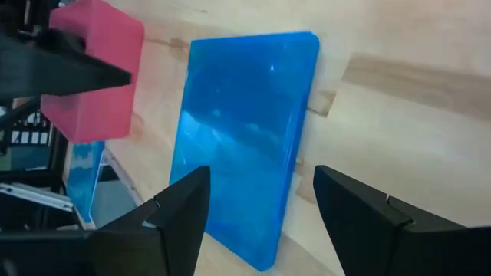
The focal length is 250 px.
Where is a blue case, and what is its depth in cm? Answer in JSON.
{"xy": [251, 71], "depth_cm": 20.7}
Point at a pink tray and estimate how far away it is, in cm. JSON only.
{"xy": [89, 115], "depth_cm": 31.7}
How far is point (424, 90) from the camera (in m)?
0.13
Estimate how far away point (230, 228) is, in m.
0.21
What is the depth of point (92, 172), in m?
0.43
